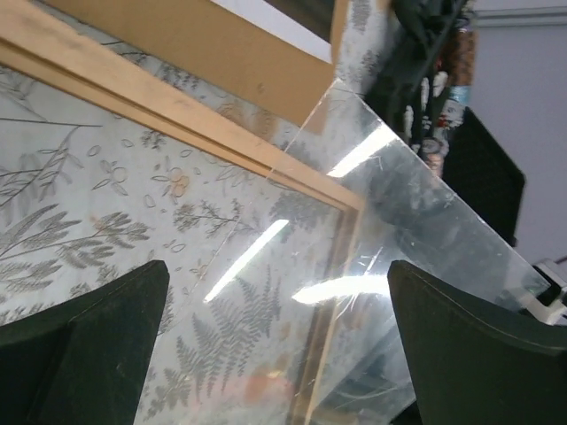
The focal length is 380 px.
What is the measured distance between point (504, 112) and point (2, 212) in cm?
95.7

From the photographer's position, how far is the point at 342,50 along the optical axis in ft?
1.195

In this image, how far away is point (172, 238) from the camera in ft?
0.743

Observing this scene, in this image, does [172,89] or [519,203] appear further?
[519,203]

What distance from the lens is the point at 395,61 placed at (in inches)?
17.70

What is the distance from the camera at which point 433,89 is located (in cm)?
48.6

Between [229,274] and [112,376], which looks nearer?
[112,376]

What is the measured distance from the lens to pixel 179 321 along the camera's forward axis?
0.246m

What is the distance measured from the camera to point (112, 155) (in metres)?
0.182

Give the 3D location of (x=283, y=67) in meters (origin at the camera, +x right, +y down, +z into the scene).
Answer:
(0.000, -0.106, 0.279)

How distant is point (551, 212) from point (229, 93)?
84.5 cm

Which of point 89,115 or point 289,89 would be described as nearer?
point 89,115

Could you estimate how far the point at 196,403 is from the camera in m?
0.279

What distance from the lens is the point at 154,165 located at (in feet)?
0.669

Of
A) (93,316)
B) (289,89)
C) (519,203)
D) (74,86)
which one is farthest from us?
(519,203)

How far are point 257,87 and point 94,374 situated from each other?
210mm

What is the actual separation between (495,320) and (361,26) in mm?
370

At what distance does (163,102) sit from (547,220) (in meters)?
0.902

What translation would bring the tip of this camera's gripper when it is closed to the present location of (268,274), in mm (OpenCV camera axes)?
(-11, 33, 180)

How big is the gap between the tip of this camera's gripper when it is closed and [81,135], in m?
0.104

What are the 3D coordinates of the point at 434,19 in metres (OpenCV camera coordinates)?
(0.188, -0.239, 0.471)

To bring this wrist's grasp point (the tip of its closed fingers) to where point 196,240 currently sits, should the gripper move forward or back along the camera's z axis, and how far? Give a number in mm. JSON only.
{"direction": "forward", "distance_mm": 95}

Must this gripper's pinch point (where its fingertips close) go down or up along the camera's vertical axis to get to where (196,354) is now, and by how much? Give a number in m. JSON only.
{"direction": "down", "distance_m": 0.080}

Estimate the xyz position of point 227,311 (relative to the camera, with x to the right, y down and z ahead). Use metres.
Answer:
(-0.043, 0.075, 0.289)

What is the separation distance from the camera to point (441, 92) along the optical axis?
53.4 cm

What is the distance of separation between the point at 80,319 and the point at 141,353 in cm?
3.9

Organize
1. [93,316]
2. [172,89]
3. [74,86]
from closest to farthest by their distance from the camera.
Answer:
[93,316]
[74,86]
[172,89]
